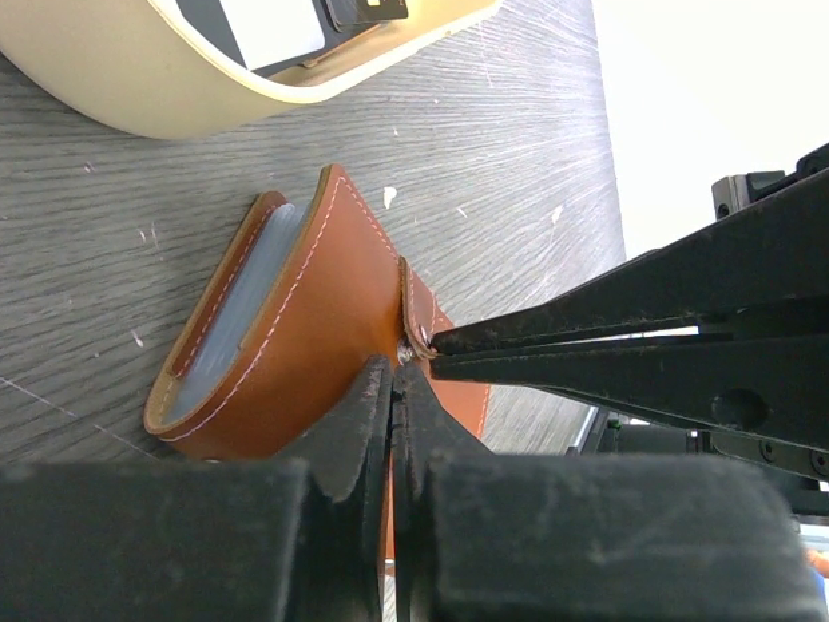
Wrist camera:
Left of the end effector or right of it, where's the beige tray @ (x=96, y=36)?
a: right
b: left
b
